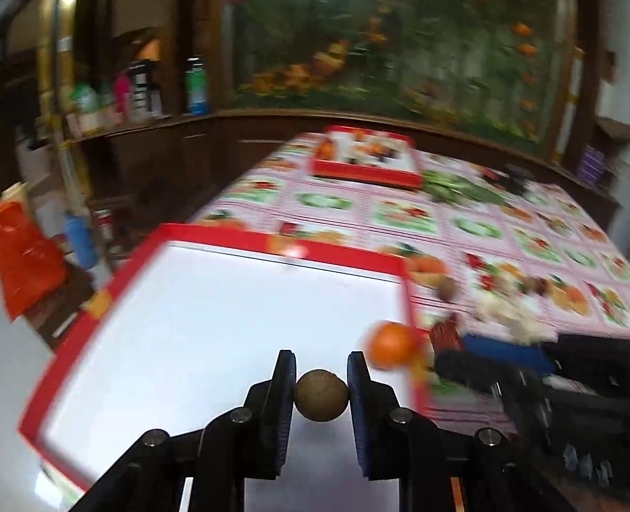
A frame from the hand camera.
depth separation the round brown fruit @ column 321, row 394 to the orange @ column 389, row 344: 91 mm
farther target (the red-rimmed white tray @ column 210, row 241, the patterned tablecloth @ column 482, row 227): the patterned tablecloth
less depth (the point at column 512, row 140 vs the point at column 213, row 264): the point at column 213, row 264
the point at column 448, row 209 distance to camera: 452 mm
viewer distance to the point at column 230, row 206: 395 mm
